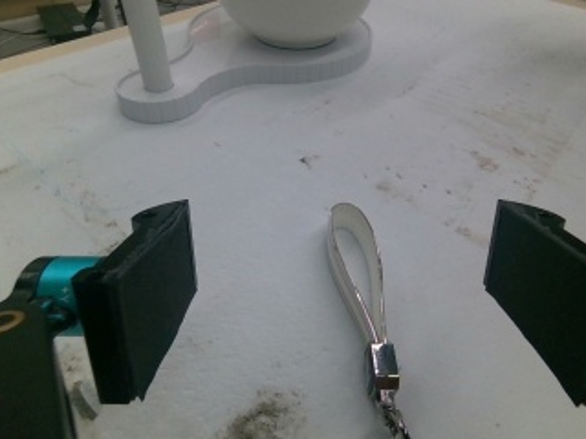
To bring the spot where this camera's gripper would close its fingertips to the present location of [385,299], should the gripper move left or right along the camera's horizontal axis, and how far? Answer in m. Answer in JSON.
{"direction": "right", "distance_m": 0.029}

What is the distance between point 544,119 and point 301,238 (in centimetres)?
22.6

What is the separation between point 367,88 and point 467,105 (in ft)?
0.26

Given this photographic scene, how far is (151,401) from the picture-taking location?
0.15 m

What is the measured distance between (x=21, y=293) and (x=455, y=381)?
0.484 ft

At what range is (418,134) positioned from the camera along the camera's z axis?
0.906ft

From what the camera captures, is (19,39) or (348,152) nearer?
(348,152)

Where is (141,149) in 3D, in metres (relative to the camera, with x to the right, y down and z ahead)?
(-0.096, -0.045, 0.256)

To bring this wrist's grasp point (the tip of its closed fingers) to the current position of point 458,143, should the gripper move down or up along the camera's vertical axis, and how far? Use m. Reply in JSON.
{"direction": "up", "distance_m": 0.060}

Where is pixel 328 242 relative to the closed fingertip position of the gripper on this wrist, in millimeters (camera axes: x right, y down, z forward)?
(4, 4, 81)

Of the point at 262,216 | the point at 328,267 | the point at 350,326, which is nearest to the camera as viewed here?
the point at 350,326

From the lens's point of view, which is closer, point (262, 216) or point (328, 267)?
point (328, 267)

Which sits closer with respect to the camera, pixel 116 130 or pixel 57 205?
pixel 57 205

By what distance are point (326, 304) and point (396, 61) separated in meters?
0.27

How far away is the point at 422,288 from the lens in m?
0.18

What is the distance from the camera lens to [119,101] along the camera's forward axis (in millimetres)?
281

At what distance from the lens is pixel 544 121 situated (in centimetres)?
29.4

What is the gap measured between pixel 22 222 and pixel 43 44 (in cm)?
210.4

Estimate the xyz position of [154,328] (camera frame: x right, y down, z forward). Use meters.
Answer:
(-0.028, 0.022, 0.082)

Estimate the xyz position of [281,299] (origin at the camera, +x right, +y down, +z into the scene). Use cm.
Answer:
(-0.5, 3.6, 18.0)

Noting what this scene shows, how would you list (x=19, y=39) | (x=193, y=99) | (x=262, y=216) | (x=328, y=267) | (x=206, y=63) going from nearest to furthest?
(x=328, y=267) < (x=262, y=216) < (x=193, y=99) < (x=206, y=63) < (x=19, y=39)

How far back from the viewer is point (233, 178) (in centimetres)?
23.8

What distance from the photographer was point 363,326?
16.1cm

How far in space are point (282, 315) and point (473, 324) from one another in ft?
0.28

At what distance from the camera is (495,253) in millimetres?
103

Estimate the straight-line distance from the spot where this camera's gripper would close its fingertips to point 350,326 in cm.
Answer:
7.0

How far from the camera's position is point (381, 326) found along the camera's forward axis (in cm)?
15.8
